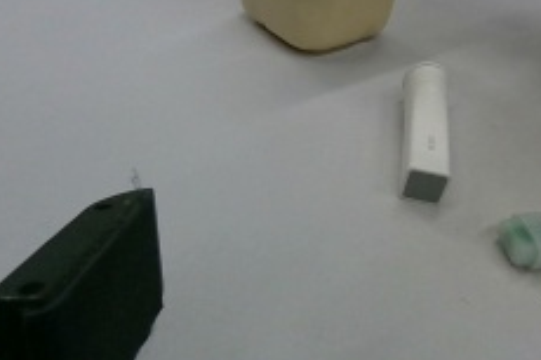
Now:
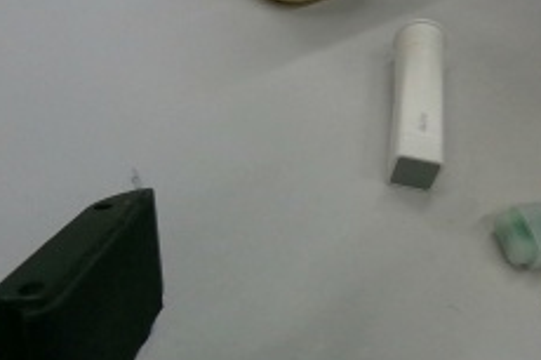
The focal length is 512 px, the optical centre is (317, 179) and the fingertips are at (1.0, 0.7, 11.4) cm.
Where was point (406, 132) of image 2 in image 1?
[416, 150]
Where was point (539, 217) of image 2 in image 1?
[538, 223]
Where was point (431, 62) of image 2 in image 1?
[437, 96]
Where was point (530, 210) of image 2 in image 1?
[530, 217]
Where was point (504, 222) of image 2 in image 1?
[507, 228]
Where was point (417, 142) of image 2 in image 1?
[427, 158]
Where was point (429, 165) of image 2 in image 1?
[438, 178]
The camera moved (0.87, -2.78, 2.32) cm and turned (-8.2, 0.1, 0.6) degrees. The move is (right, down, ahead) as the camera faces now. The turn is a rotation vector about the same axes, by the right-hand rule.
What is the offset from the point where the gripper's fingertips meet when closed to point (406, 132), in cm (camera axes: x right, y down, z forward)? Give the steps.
In image 1: (416, 150)
Lens distortion: small
Without the rotation = (416, 150) rotated by (8.2, -0.1, -0.6) degrees = (416, 74)
Parallax in y = 74 - 132 = -58 px
Pixels from centre = 74 - 179 = -105 px
Depth = (focal length * move down - pixels from centre * move ahead) / parallax = (512 * (-2.78) - (-105) * 2.32) / (-58) = (-1423.36 - (-243.6)) / (-58) = -1179.76 / (-58) = 20.3 cm
Right of the camera = (x - centre x) * depth / focal length = (406 - 317) * 20.3 / 512 = 3.5 cm
Down from the camera = (y - centre y) * depth / focal length = (132 - 179) * 20.3 / 512 = -1.9 cm
From the fingertips = (right, down, depth) - fingertips = (3.5, -1.9, 20.3) - (1.0, 0.7, 11.4) = (2.5, -2.6, 8.9) cm
Would closing now pinch that exact spot? no
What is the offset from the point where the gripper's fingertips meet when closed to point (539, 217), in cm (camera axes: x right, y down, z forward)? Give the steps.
In image 1: (538, 223)
Lens distortion: small
Without the rotation = (538, 223) rotated by (8.2, -0.1, -0.6) degrees = (537, 147)
Parallax in y = 147 - 217 = -70 px
Pixels from centre = 147 - 179 = -32 px
Depth = (focal length * move down - pixels from centre * move ahead) / parallax = (512 * (-2.78) - (-32) * 2.32) / (-70) = (-1423.36 - (-74.24)) / (-70) = -1349.12 / (-70) = 19.3 cm
Right of the camera = (x - centre x) * depth / focal length = (539 - 317) * 19.3 / 512 = 8.4 cm
Down from the camera = (y - centre y) * depth / focal length = (217 - 179) * 19.3 / 512 = 1.4 cm
From the fingertips = (right, down, depth) - fingertips = (8.4, 1.4, 19.3) - (1.0, 0.7, 11.4) = (7.4, 0.7, 7.9) cm
Would closing now pinch that exact spot? no
